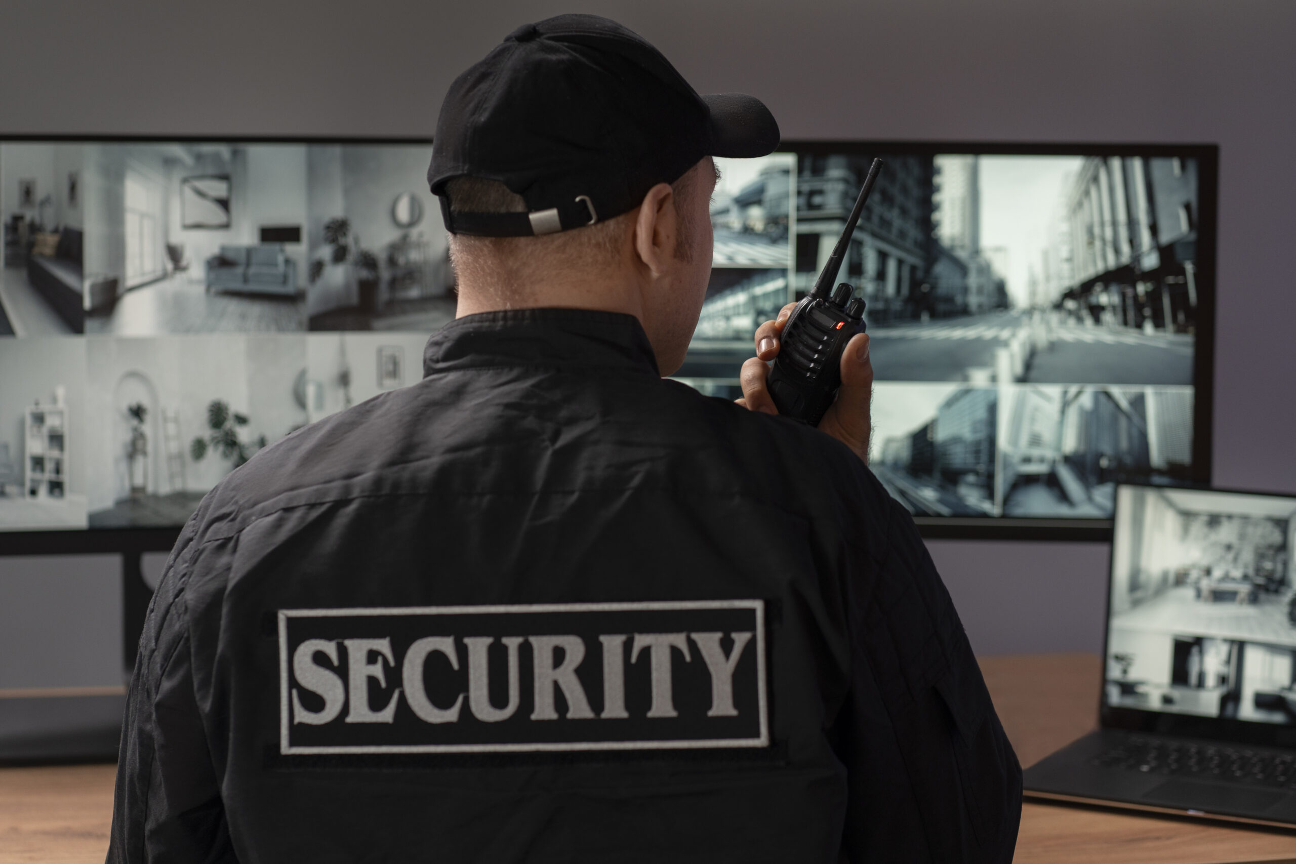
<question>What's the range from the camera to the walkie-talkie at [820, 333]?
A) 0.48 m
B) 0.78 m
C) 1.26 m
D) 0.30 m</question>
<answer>C</answer>
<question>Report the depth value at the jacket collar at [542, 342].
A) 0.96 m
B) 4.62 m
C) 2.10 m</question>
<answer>A</answer>
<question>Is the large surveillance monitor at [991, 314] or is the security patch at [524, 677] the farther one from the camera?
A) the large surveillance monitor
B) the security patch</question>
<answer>A</answer>
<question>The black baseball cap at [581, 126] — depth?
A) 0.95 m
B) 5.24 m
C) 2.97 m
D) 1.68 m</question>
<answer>A</answer>
